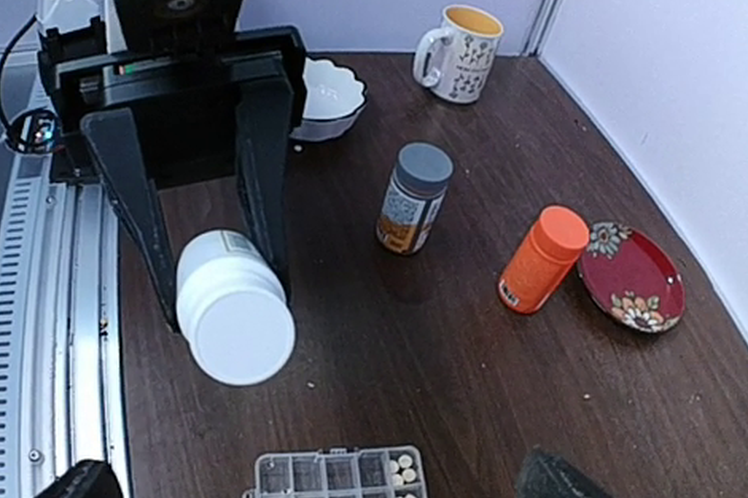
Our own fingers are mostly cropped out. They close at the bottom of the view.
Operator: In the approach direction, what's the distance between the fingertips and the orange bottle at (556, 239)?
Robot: 13.0 inches
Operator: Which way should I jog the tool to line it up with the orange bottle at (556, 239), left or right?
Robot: right
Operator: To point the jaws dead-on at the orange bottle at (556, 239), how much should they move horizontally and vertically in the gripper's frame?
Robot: right 8.3 inches; down 4.6 inches
